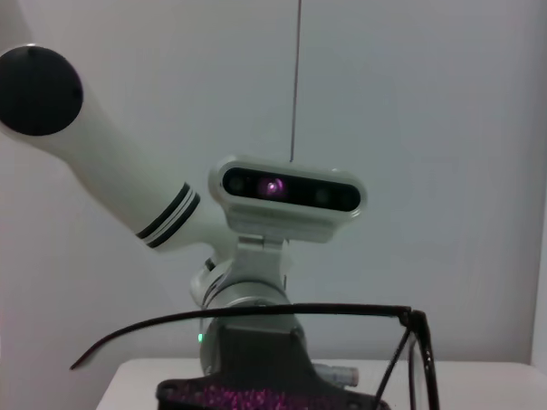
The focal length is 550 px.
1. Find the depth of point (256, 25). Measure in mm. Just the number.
763
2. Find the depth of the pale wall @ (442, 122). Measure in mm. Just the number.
803
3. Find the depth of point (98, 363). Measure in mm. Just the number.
813
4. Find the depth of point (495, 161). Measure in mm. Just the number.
818
